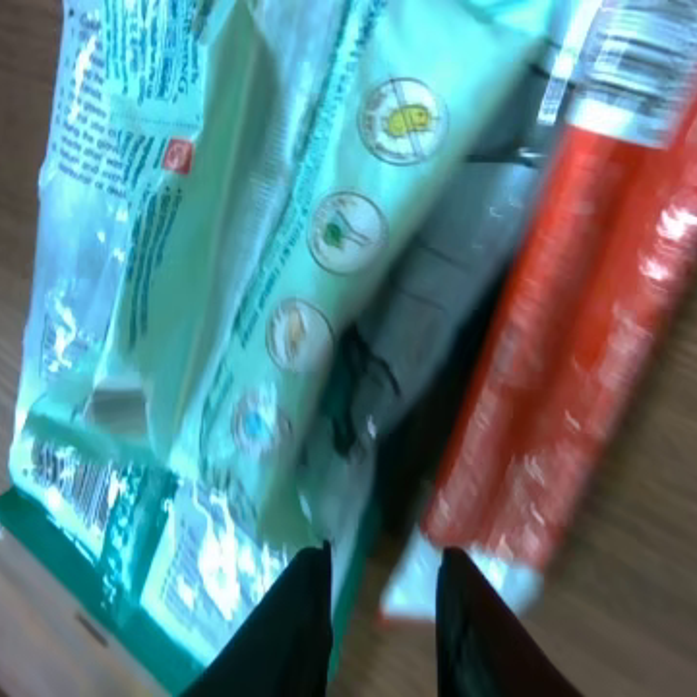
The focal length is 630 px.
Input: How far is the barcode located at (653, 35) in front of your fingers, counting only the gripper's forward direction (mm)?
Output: I'd say 25 mm.
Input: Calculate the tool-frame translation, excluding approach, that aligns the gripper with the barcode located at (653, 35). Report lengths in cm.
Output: Go 3.8 cm right and 7.4 cm up.
